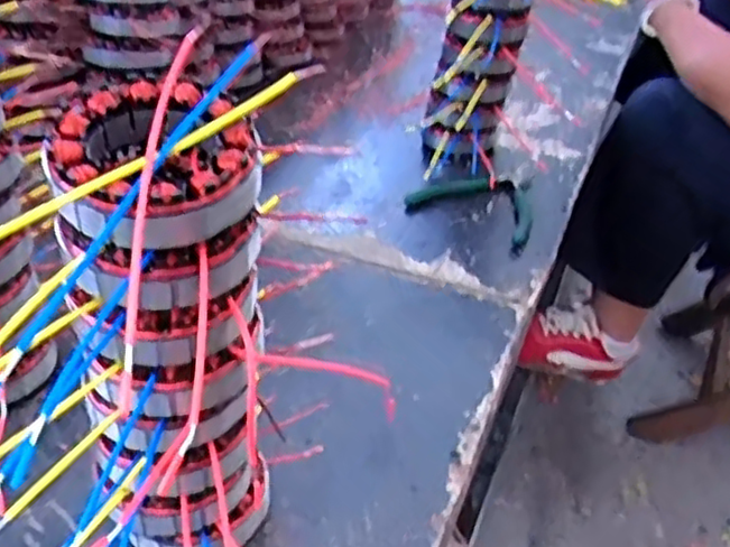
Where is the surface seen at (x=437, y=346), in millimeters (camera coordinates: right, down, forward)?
(57, 58, 610)

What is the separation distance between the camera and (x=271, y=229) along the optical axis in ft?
2.334

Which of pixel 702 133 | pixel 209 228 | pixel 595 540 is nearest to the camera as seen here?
pixel 209 228

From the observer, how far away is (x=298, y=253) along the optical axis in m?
0.706

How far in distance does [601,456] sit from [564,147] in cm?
58.8

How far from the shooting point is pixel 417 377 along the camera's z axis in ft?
1.934

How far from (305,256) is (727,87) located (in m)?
0.637

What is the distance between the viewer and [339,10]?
1.149 meters

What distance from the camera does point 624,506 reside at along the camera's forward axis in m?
1.123

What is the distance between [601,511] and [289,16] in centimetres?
81.9

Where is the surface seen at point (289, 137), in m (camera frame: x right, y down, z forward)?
(-0.087, -0.157, 0.894)

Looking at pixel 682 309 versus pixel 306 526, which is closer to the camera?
pixel 306 526

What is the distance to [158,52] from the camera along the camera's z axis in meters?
0.767

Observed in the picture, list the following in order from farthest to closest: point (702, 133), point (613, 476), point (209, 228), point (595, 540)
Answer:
point (613, 476)
point (595, 540)
point (702, 133)
point (209, 228)

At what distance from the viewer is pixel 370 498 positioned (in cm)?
49.3

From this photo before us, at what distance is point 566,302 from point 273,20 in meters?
0.588

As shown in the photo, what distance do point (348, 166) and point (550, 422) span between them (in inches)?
25.58

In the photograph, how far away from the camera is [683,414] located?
1.193 meters

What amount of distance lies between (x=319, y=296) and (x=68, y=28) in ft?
1.281

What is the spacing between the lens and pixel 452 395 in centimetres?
57.4

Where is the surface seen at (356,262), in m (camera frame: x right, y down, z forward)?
(-0.008, -0.010, 0.697)

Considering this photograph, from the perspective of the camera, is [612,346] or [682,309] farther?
[682,309]

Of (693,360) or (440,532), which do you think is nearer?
(440,532)
